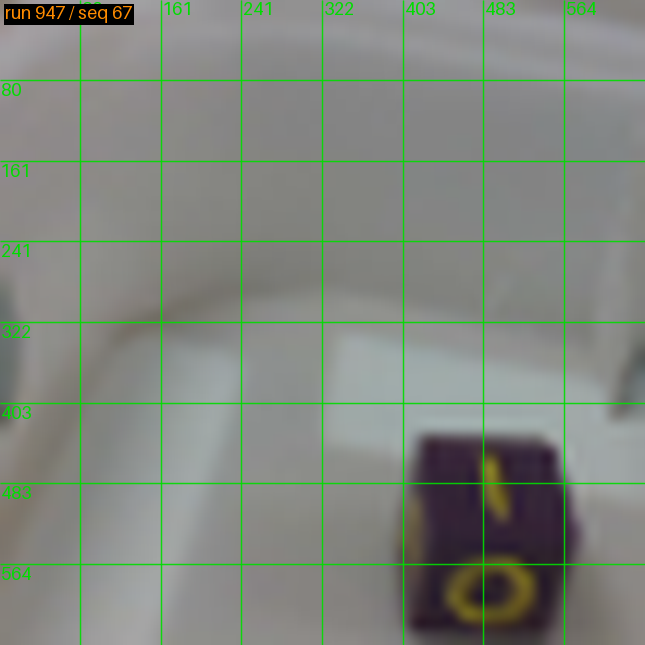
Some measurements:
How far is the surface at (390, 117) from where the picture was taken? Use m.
0.371 m

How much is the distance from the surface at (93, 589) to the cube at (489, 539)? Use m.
0.094 m

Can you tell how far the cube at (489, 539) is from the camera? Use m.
0.288 m

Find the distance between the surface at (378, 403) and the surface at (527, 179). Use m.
0.078 m

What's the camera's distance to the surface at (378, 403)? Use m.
0.371 m

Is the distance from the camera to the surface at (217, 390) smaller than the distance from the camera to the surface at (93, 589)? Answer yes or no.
No

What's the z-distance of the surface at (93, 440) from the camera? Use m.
0.346 m

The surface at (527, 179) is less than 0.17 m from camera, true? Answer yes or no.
No

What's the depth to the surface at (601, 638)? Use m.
0.313 m

